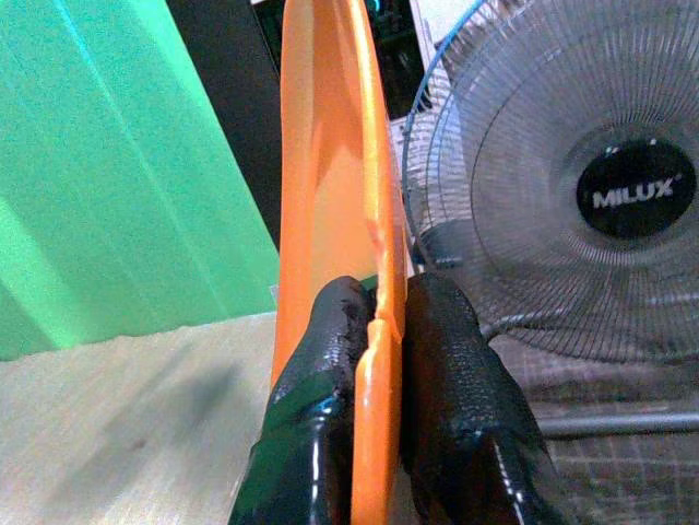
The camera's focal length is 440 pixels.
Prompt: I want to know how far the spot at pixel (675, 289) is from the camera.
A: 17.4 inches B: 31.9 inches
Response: A: 17.4 inches

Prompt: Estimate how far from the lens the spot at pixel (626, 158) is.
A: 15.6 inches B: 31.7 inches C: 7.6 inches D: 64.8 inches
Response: A: 15.6 inches

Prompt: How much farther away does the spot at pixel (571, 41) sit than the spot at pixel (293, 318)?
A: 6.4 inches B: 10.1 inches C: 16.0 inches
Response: A: 6.4 inches

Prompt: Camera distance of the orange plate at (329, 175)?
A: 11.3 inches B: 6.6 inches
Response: B: 6.6 inches

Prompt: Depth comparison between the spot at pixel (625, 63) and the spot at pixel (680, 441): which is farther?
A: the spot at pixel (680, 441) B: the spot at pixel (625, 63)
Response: A: the spot at pixel (680, 441)

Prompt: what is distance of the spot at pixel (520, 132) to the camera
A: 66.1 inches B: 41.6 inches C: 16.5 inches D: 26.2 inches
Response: C: 16.5 inches

